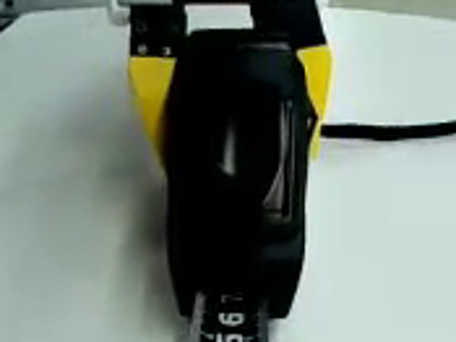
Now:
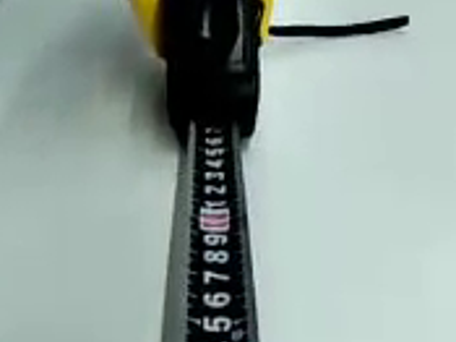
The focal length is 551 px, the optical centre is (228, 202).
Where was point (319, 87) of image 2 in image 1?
[377, 221]
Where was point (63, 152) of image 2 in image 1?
[31, 308]
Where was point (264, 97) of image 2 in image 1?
[305, 236]
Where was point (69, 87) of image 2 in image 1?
[52, 193]
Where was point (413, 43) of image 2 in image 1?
out of view
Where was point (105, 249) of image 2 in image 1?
out of view
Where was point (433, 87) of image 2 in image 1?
out of view
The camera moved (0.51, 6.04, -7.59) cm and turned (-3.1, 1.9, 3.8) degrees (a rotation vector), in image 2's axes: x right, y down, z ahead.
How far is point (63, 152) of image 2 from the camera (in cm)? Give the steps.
Match in image 1: (31, 308)
Lens distortion: too large to triangulate
Depth by eye ≈ 27.4 cm
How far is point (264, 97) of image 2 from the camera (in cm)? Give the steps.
Match in image 1: (305, 236)
Lens distortion: small
Without the rotation = (305, 236) rotated by (3.1, -1.9, -3.8) degrees = (287, 202)
Disparity in y = 202 - 97 = 105 px
Pixels from centre = 202 - 202 = 0 px
Depth = (focal length × move down - pixels from centre × move ahead) / disparity = (551 × 6.04 - 0 × (-7.59)) / 105 = (3328.04 - 0) / 105 = 3328.04 / 105 = 31.7 cm
